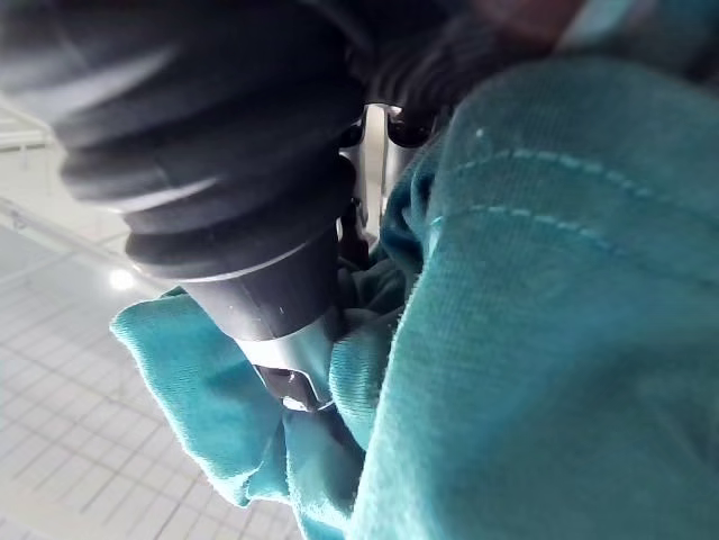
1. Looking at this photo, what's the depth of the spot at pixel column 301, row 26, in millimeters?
46
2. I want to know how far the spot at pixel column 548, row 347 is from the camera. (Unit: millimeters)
48
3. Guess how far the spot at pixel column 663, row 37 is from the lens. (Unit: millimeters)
45
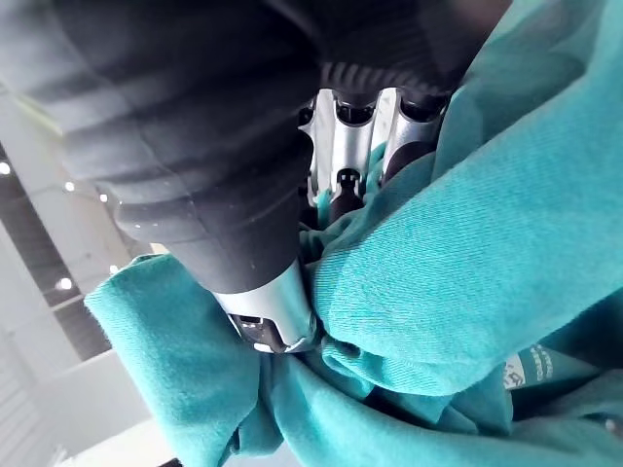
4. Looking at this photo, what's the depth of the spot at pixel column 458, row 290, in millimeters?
64
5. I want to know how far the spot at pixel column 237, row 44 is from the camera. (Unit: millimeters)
48
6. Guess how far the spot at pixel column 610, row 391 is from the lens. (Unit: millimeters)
93
